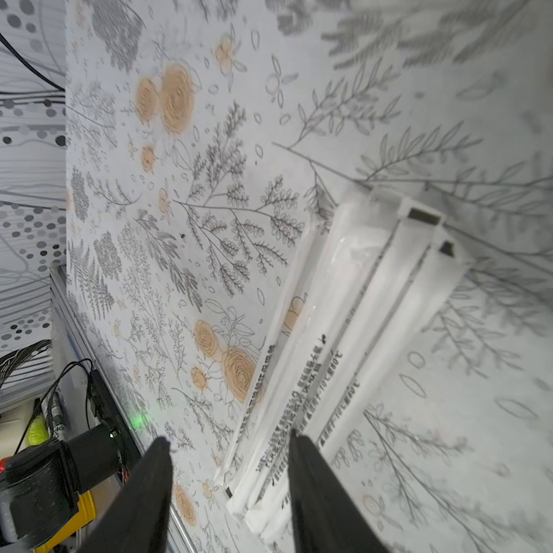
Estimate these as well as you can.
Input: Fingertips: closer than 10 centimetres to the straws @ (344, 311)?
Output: yes
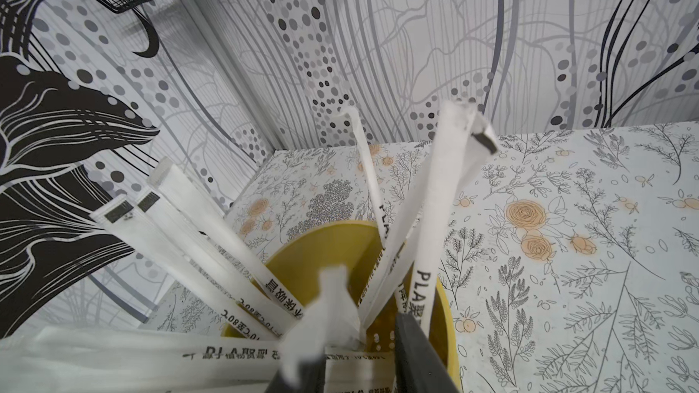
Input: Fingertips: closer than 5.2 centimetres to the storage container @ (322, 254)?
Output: no
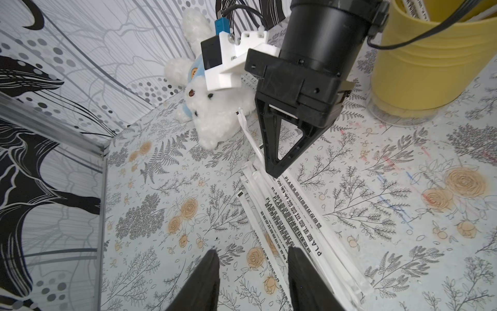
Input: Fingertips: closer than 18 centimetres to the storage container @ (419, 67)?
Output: no
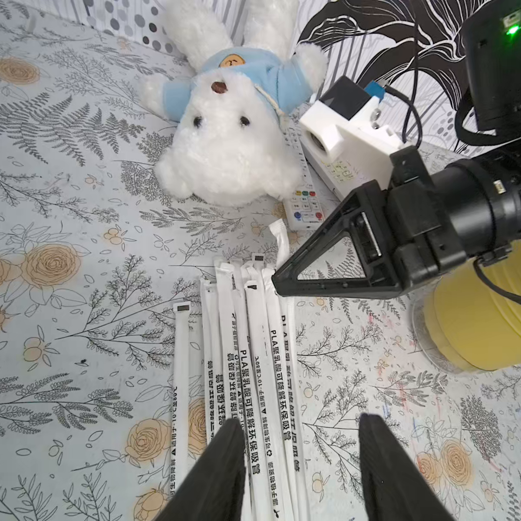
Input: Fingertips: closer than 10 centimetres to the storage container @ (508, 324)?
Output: no
